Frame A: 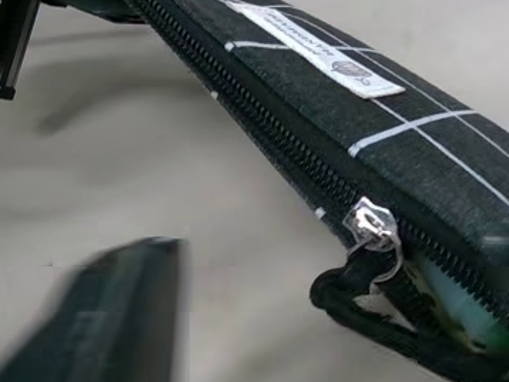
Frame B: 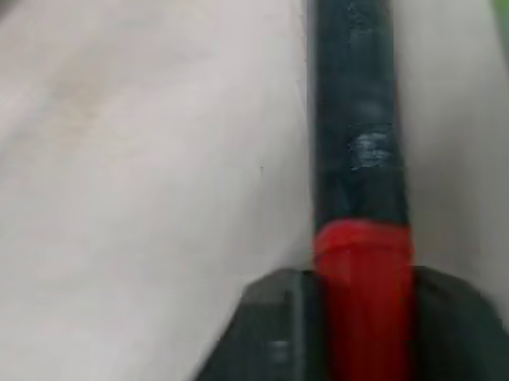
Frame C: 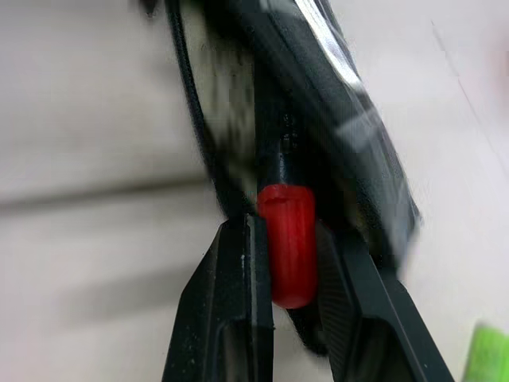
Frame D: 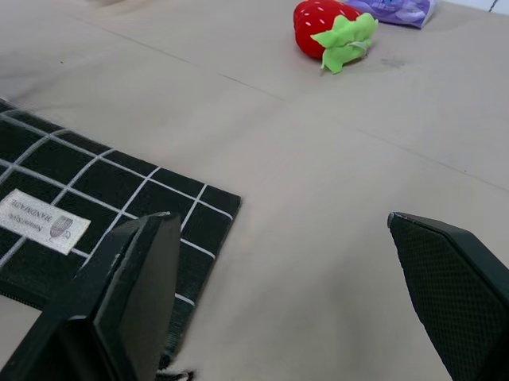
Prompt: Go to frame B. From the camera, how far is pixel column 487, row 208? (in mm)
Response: Close to 98 mm.

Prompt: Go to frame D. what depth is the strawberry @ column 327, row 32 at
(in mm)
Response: 349 mm from the camera.

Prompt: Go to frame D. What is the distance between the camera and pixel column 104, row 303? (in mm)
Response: Roughly 56 mm from the viewpoint.

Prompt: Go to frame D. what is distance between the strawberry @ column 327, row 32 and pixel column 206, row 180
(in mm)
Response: Just about 228 mm.

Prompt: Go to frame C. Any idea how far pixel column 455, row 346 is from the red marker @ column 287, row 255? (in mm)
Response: Best guess: 148 mm.

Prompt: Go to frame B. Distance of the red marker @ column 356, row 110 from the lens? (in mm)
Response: Looks like 95 mm.

